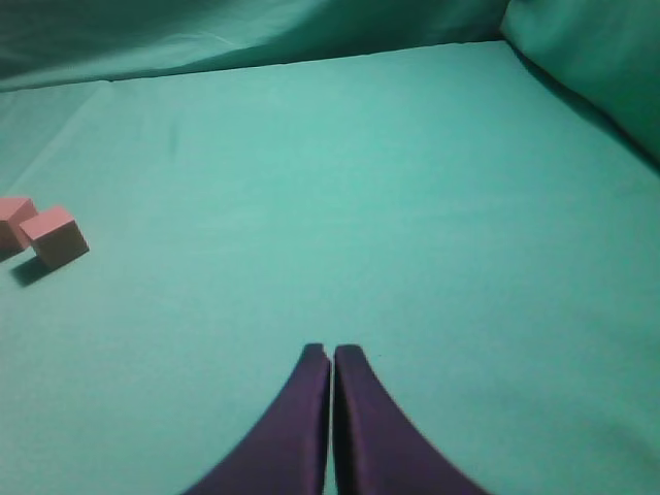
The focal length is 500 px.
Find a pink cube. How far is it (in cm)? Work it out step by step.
Pixel: (54, 234)
Edge pixels: (42, 213), (67, 262)
Apparent size = √((67 - 42)² + (262 - 213)²) = 55 px
Actual size ≈ 3.9 cm
Depth = focal length · actual size / apparent size = 500 · 3.9 / 55 = 35.5 cm
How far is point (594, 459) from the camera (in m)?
0.216
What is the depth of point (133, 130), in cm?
53.0
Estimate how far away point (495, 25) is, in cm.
63.8
